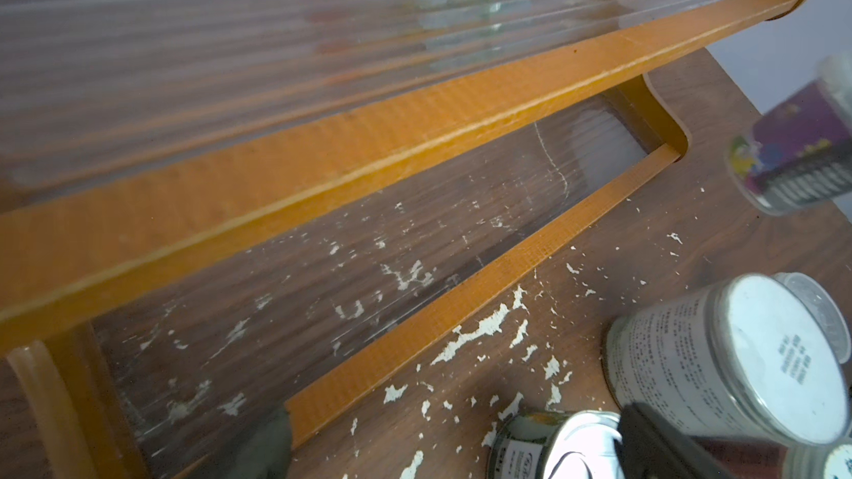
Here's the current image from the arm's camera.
Tell me how much farther the gripper must advance to line up with the lid @ (783, 360). Tell me briefly. Answer: Estimated 72 mm.
Check the distance from my fingertips to the white-lidded jar @ (725, 356). Answer in a sentence. Answer: Distance is 170 mm.
Is the lid @ (783, 360) left or right of the gripper, and by how much? Tell me briefly. Answer: 179 mm to the right.
